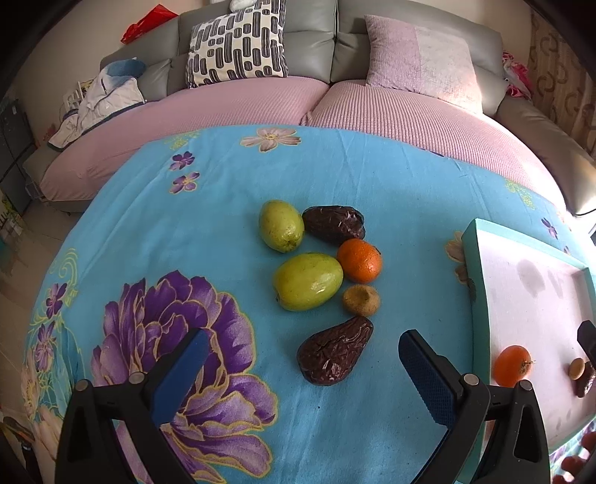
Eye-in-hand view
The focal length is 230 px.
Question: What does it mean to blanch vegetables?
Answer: Boil briefly, then chill quickly.

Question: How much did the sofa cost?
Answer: Can't tell from the photo.

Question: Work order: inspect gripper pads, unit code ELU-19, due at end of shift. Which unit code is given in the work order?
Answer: The unit code is ELU-19.

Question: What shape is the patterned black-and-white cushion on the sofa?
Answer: Square

Question: Depth reading at the blue cloth at <168, 231> in inches?
Answer: 8.2 in

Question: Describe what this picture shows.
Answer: Black gripper jaws reach over a floral blue tablecloth with a small group of fruit-like items on it, beside a white tray and in front of a grey sofa with pink covers.

Question: camera to the point at <395, 86> distance pls
[inches]
Answer: 19.2 in

